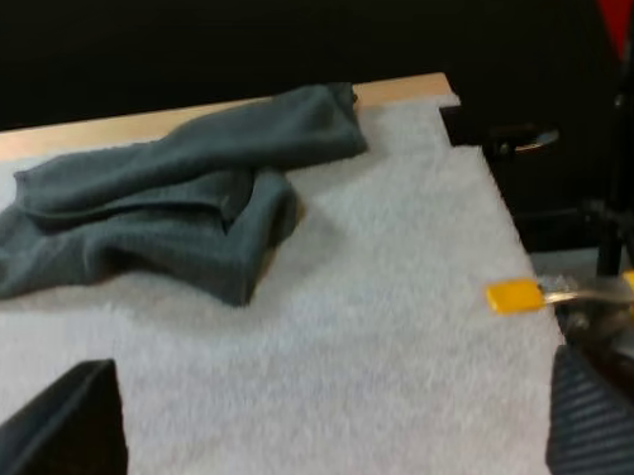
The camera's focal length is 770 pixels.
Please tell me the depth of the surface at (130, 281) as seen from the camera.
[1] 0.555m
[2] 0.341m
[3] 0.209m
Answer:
1
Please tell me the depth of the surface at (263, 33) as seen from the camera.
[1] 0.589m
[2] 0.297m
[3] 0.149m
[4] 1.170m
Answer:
4
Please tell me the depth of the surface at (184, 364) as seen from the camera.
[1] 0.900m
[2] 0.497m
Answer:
2
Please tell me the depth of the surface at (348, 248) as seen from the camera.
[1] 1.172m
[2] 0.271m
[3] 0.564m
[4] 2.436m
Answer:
3
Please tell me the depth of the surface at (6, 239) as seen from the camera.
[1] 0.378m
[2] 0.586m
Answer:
2
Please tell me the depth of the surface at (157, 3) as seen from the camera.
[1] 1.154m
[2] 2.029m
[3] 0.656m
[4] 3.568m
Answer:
1
